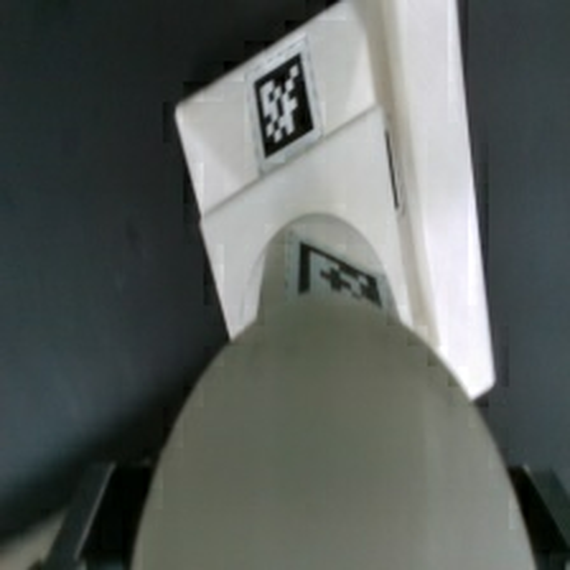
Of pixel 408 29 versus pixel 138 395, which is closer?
pixel 408 29

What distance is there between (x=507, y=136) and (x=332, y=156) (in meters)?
0.109

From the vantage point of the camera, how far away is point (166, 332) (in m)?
0.197

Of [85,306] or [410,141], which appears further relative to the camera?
[85,306]

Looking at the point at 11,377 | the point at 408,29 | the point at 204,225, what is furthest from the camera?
the point at 11,377

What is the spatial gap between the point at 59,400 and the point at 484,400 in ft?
0.718

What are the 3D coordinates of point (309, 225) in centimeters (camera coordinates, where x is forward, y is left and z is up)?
(12.0, -0.6, 0.9)

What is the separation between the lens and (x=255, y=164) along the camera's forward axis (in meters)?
0.161

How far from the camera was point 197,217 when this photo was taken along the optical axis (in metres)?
0.186

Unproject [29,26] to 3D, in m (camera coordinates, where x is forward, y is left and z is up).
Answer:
(0.166, 0.107, 0.059)

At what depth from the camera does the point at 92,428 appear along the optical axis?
0.679 feet

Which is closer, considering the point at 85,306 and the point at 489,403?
the point at 85,306

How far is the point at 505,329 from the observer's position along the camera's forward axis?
20.5cm

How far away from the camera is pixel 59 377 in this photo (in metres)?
0.200

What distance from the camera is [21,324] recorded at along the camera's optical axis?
193 millimetres

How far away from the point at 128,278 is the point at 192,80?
0.062 metres

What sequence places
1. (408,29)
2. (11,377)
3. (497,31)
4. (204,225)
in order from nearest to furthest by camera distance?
1. (204,225)
2. (408,29)
3. (497,31)
4. (11,377)

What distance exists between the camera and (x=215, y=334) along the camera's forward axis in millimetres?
199

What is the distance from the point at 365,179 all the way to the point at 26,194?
0.152 metres

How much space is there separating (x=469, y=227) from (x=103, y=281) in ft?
0.535

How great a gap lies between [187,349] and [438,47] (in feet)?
0.445

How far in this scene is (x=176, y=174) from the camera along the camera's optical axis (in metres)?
0.181

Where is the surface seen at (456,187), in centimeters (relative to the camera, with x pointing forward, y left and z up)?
(15.8, -6.6, 2.1)
